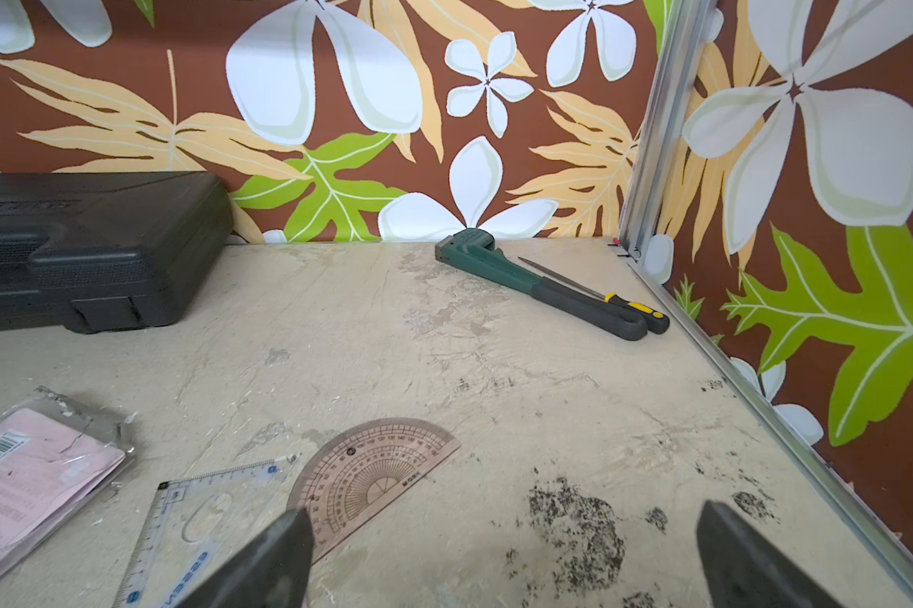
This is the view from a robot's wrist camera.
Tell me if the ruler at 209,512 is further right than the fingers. No.
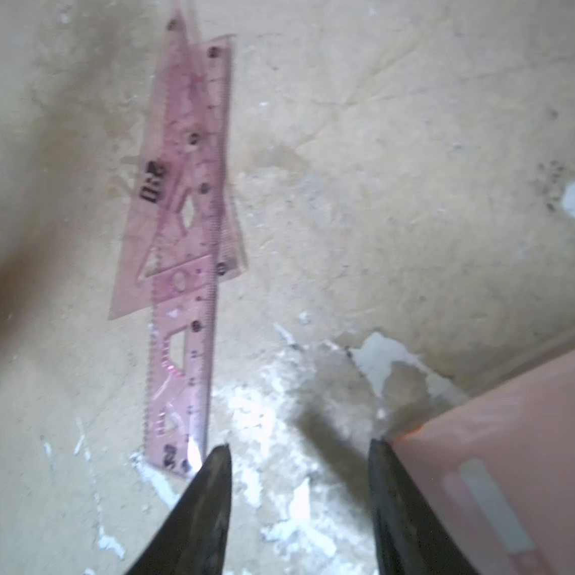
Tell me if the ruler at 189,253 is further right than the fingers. No.
